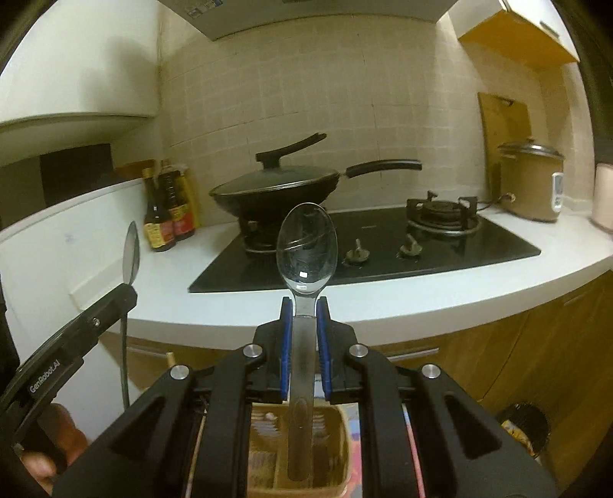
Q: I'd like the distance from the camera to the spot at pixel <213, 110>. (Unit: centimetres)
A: 71.0
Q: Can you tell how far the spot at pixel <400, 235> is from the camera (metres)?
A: 0.495
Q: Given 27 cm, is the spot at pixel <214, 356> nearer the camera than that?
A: no
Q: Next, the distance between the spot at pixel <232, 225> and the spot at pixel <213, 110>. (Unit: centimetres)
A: 44.5
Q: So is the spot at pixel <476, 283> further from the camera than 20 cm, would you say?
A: yes
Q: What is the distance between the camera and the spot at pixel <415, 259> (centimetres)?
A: 38.6
